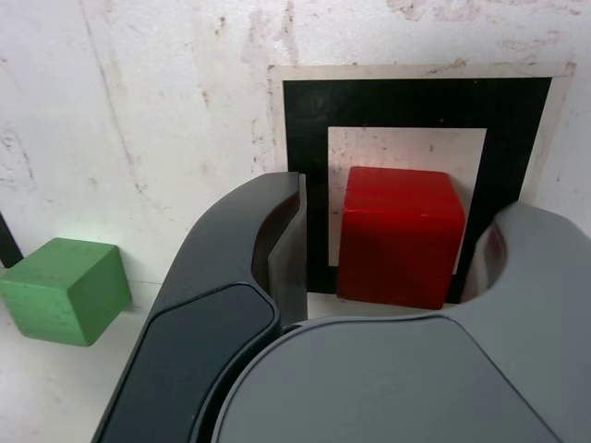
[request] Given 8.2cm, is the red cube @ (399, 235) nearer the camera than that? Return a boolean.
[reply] false
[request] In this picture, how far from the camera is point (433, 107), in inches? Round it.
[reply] 5in
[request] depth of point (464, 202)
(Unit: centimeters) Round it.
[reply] 15cm
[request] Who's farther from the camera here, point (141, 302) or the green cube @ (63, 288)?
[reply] point (141, 302)
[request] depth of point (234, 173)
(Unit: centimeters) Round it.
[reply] 16cm
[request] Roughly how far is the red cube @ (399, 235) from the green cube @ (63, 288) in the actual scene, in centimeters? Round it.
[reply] 15cm
